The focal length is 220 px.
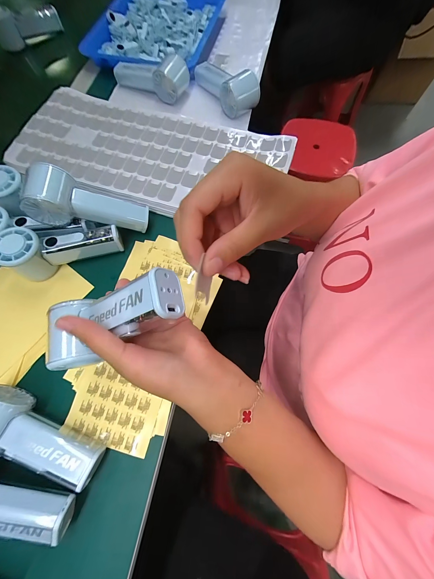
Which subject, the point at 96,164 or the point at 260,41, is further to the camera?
the point at 260,41

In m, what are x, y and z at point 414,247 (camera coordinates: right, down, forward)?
(0.154, -0.033, 0.176)

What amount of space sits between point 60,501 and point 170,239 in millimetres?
331

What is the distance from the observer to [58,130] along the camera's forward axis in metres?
0.417

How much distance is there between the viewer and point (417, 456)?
0.453 ft

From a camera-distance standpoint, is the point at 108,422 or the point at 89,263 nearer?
the point at 108,422

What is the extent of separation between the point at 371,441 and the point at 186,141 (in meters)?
0.478

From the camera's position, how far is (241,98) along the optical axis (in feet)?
1.363

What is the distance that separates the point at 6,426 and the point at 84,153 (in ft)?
1.373

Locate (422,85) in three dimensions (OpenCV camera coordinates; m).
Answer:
(1.207, -1.195, 1.325)

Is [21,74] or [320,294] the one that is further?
[21,74]

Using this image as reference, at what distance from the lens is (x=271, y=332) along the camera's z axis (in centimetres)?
40.0

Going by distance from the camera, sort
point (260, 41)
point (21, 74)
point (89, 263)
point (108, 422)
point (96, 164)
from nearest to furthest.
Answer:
point (108, 422), point (89, 263), point (96, 164), point (260, 41), point (21, 74)

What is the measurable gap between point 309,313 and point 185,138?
37.7 centimetres

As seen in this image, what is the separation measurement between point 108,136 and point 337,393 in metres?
0.522

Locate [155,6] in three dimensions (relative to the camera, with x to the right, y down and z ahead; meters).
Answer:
(-0.160, -0.736, 0.586)

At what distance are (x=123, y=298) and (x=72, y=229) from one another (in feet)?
0.720

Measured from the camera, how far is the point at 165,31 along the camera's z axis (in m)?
0.535

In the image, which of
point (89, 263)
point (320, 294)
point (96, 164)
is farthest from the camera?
point (96, 164)

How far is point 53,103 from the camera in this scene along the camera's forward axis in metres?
0.434

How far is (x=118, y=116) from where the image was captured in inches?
16.93

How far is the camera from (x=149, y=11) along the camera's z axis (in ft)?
1.903

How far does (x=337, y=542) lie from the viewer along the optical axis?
0.197m
